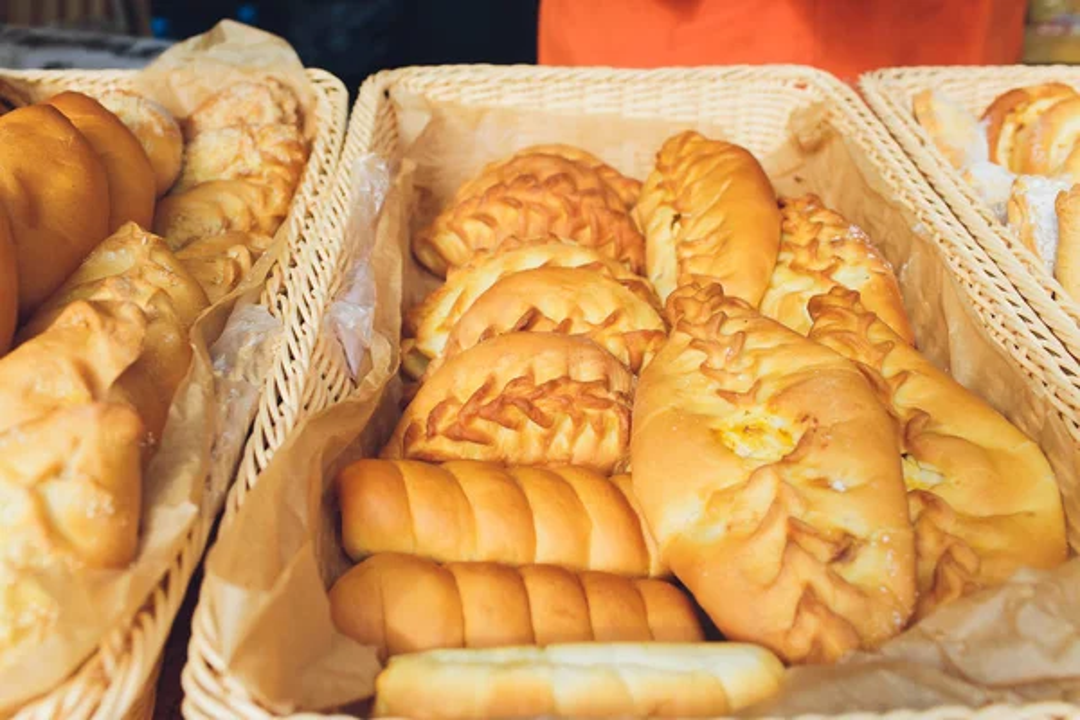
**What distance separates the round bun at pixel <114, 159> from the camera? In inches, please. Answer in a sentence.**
Looking through the camera, the round bun at pixel <114, 159> is about 25.5 in away.

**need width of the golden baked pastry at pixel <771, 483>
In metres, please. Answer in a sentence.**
The real width of the golden baked pastry at pixel <771, 483> is roughly 0.102 m.

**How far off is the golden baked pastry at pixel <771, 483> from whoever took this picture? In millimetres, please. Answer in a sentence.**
The estimated depth of the golden baked pastry at pixel <771, 483> from the camera is 502 mm.

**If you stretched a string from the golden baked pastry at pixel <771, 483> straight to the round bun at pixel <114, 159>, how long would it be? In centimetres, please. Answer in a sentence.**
The estimated distance from the round bun at pixel <114, 159> to the golden baked pastry at pixel <771, 483> is 36.1 cm.

